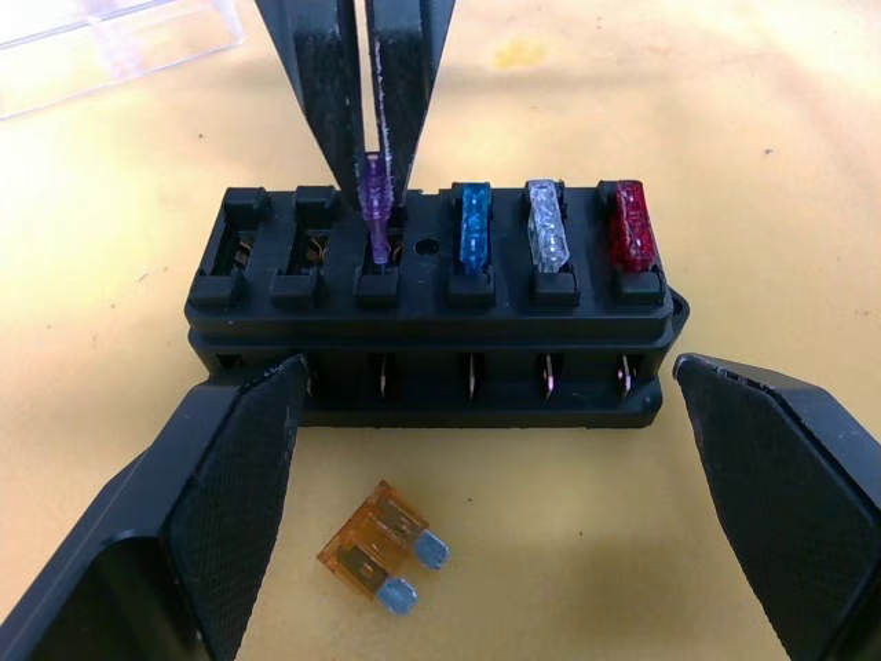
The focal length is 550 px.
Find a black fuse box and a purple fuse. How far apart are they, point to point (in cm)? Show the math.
Black fuse box: at (410, 343), depth ≈ 10.0 cm
Purple fuse: at (375, 186), depth ≈ 9.8 cm
Difference across the image ≈ 2.9 cm
Depth difference = 10.0 - 9.8 = 0.2 cm
Straight-line distance = √(difference across the image² + depth difference²) = √(2.9² + 0.2²) = 2.9 cm
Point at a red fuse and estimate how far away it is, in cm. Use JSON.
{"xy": [631, 241], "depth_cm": 9.7}
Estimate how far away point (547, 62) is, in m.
0.195
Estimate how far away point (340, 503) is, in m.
0.109
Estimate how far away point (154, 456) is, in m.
0.064
